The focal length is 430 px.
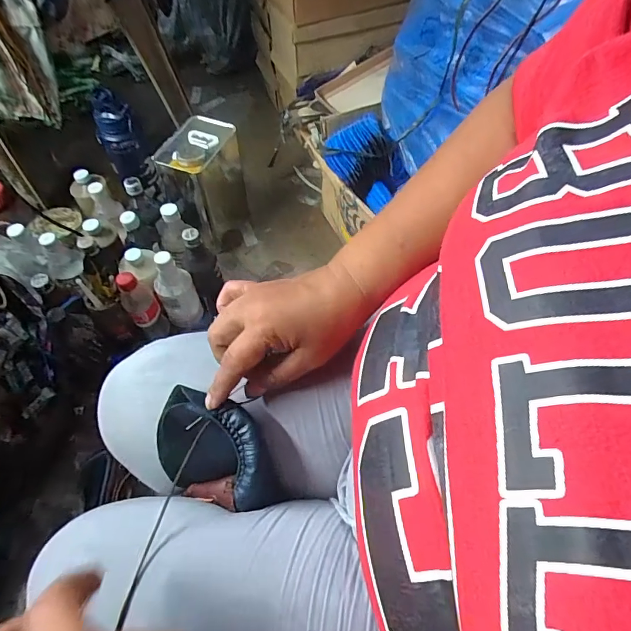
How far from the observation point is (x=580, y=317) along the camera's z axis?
144 millimetres

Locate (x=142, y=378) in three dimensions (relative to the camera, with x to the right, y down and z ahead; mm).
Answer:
(-145, 53, 360)

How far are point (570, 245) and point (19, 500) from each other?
0.838 metres

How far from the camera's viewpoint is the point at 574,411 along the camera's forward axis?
134 millimetres

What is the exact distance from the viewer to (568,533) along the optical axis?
4.82 inches

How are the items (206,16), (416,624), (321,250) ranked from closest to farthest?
(416,624) → (321,250) → (206,16)

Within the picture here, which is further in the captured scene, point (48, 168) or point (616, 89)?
point (48, 168)

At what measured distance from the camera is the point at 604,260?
0.481 ft

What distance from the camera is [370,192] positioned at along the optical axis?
788 mm

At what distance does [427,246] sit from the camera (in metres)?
0.307

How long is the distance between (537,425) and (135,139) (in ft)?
2.946

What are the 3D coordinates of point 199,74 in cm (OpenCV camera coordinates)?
(-34.8, -72.5, 128.5)

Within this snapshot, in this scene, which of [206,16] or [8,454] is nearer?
[8,454]

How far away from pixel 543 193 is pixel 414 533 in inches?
6.12

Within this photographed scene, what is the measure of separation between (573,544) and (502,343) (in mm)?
66

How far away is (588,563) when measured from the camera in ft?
0.382

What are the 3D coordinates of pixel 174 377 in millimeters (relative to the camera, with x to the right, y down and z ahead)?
(-116, 51, 352)

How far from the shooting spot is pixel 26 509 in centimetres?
68.6

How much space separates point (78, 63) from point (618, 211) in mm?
1581

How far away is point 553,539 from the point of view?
125 millimetres

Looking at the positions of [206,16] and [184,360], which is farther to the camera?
[206,16]

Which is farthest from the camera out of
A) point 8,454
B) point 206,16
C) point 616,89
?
point 206,16

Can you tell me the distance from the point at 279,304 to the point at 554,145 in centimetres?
18.7
